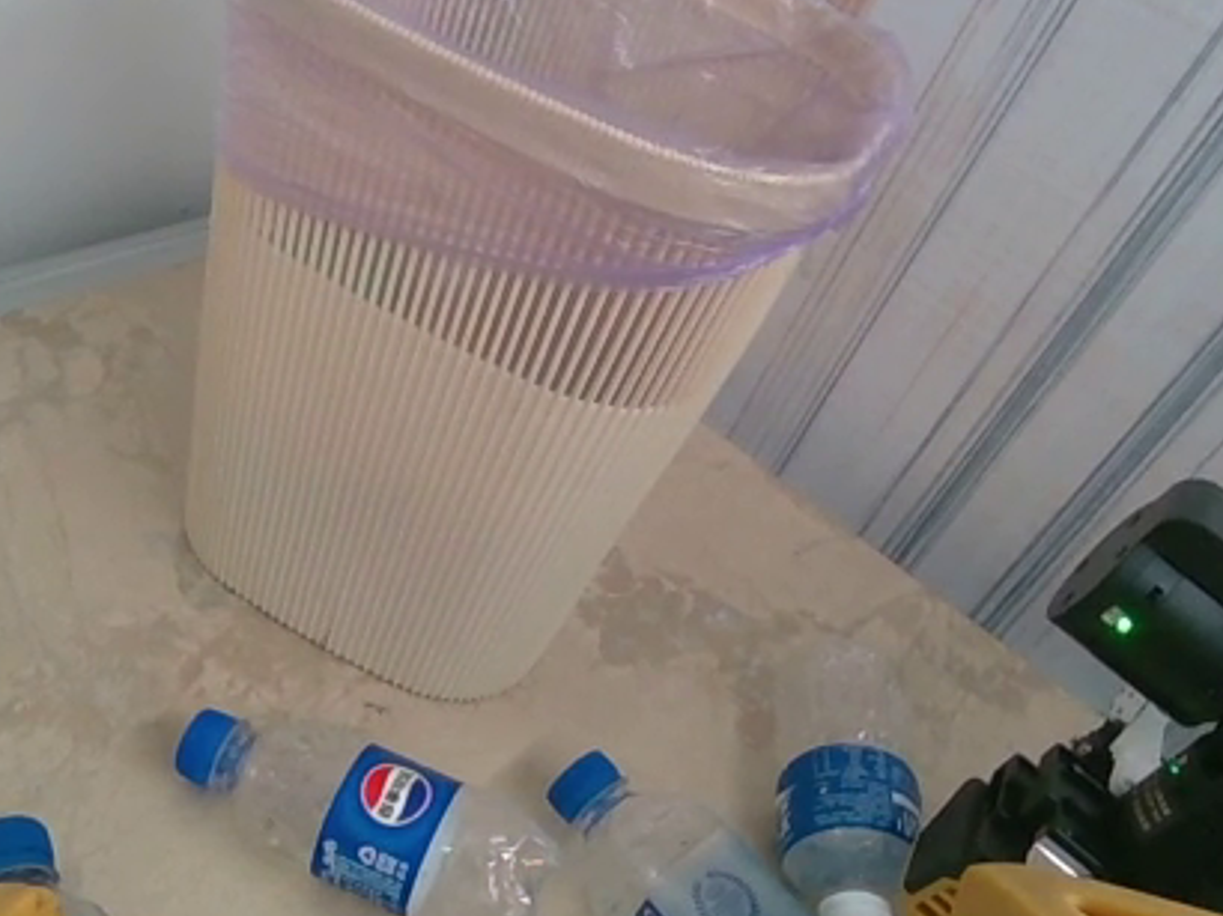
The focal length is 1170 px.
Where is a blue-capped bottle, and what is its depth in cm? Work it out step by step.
Pixel: (431, 848)
Edge pixels: (184, 740), (535, 897)
Apparent size = √((535 − 184)² + (897 − 740)²) = 385 px
Physical size ≈ 15.3 cm
Distance = focal length × physical size / apparent size = 1170 × 15.3 / 385 = 46.5 cm
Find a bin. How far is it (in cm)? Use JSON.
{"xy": [538, 141], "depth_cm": 35.6}
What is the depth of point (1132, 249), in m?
0.671
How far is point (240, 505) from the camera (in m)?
0.530
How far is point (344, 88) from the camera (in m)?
0.375
